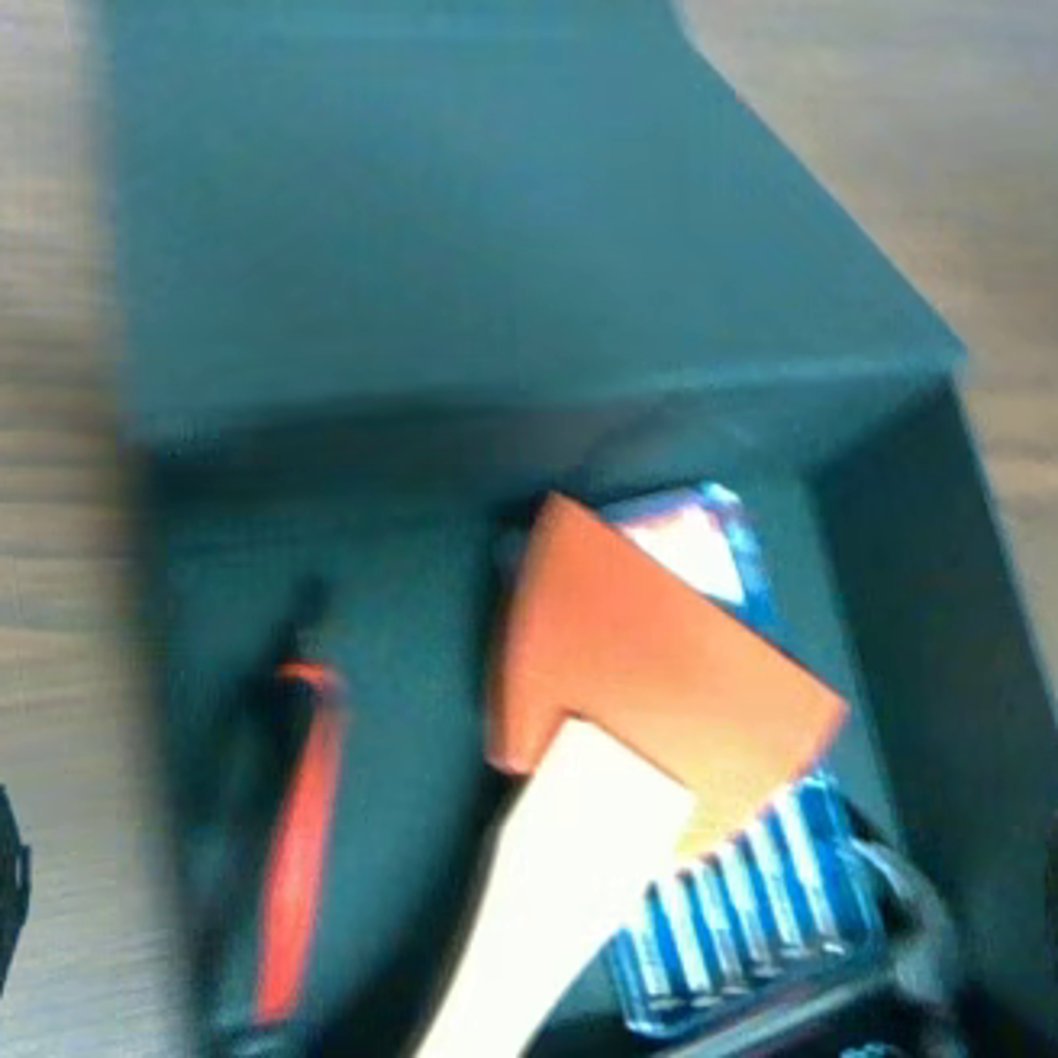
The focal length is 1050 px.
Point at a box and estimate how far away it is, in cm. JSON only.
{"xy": [504, 282], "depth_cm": 24.8}
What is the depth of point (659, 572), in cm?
28.1
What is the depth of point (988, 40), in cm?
42.7
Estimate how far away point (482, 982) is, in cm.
21.9
